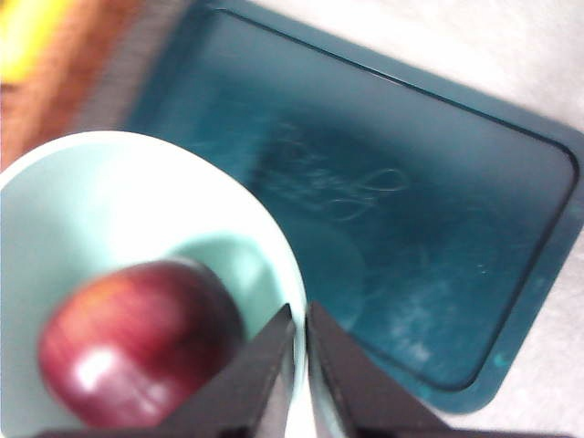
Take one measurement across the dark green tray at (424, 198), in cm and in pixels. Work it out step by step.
True span: about 26.6 cm
Edges: (147, 85), (548, 290)
Span in pixels = sqrt((548 - 147)^2 + (290 - 85)^2) = 450 px
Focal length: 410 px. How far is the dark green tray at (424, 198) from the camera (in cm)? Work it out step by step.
Depth = focal length * true span / span in pixels = 410 * 26.6 / 450 = 24.2 cm
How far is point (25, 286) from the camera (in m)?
0.141
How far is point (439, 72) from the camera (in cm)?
23.8
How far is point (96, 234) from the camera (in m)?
0.152
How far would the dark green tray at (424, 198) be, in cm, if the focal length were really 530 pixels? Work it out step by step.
Depth = focal length * true span / span in pixels = 530 * 26.6 / 450 = 31.3 cm
